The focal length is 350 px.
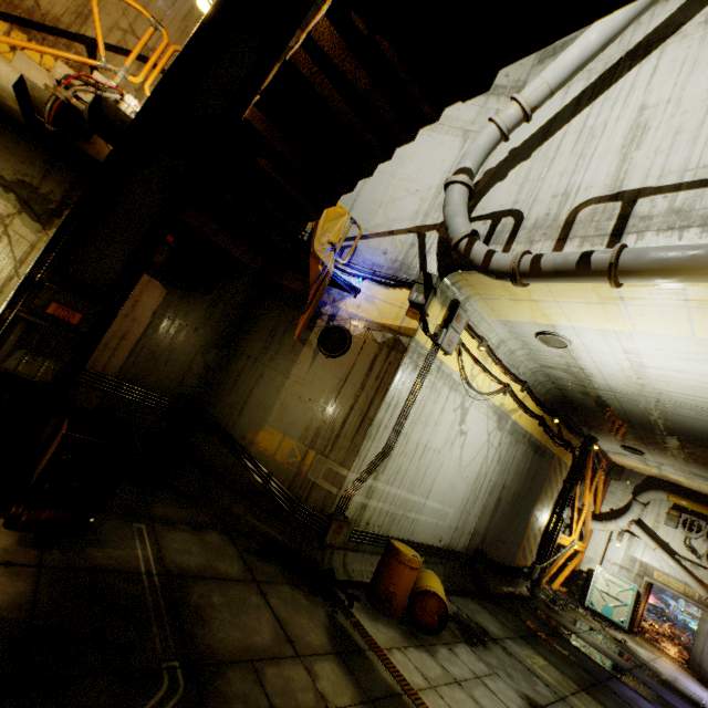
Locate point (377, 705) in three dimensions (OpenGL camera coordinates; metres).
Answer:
(0.31, -4.52, -4.56)

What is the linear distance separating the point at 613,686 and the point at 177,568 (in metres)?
11.3

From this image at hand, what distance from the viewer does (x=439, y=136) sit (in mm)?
9508

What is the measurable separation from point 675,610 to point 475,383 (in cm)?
4198

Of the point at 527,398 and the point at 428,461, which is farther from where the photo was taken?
the point at 527,398

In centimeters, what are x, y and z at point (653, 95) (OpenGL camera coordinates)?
(553, 478, -655)

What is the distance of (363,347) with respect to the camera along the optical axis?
833cm

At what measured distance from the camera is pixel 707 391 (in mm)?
7930

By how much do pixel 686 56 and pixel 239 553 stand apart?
12.2 m

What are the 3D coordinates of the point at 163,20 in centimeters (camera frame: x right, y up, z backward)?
(-391, 683, -725)

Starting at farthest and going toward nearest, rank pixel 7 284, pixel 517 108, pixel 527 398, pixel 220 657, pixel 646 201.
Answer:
pixel 527 398 > pixel 517 108 > pixel 7 284 > pixel 646 201 > pixel 220 657

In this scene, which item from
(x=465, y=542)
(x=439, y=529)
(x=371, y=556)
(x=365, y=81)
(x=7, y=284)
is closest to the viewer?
(x=365, y=81)

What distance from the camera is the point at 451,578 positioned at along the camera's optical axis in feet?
35.0

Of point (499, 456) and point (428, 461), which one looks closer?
point (428, 461)

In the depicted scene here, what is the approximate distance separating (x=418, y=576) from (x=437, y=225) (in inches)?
323

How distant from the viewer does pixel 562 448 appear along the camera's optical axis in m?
14.3

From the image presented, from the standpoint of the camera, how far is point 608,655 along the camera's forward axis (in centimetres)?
1138

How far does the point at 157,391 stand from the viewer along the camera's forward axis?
8.28 m

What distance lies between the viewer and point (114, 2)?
6.77 metres

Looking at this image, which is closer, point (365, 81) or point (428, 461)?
point (365, 81)

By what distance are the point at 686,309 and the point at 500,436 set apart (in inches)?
251

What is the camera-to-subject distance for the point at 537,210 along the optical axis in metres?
7.20

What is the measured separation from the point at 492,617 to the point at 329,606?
603cm
